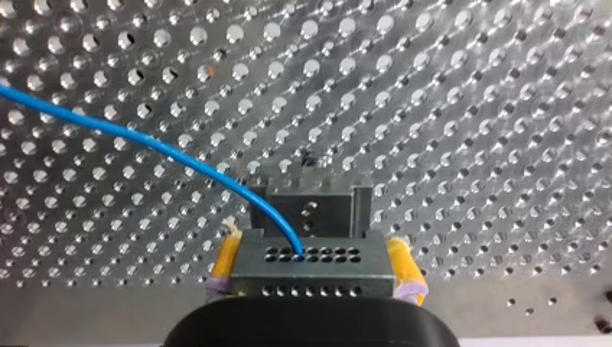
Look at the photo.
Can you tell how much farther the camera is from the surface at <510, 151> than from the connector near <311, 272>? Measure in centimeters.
14.7 cm
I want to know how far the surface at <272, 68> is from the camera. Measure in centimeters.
24.2 cm
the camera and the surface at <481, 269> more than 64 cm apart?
no
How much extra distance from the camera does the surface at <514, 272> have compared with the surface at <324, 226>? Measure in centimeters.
17.6 cm
